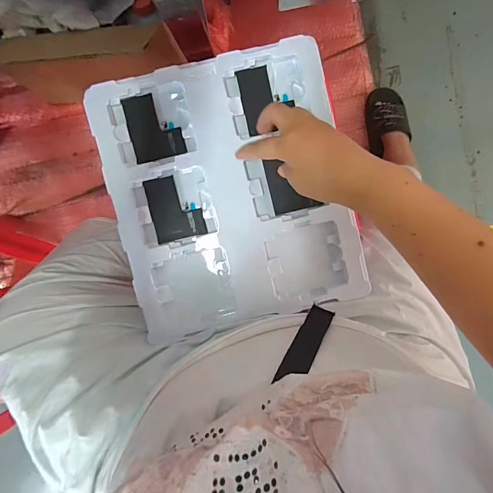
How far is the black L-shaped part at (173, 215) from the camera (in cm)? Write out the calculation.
Opposite edges: (166, 176), (182, 239)
Real size ≈ 8.0 cm
Apparent size = sqrt((182 - 166)^2 + (239 - 176)^2) = 65 px
Focal length ≈ 340 px
Depth = focal length * real size / apparent size = 340 * 8.0 / 65 = 41.8 cm
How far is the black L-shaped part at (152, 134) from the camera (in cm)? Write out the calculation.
Opposite edges: (144, 94), (163, 159)
Real size ≈ 8.1 cm
Apparent size = sqrt((163 - 144)^2 + (159 - 94)^2) = 68 px
Depth = focal length * real size / apparent size = 340 * 8.1 / 68 = 40.5 cm
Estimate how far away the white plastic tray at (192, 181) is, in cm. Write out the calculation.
Opposite edges: (192, 62), (254, 320)
Real size ≈ 32.0 cm
Apparent size = sqrt((254 - 192)^2 + (320 - 62)^2) = 265 px
Depth = focal length * real size / apparent size = 340 * 32.0 / 265 = 41.1 cm
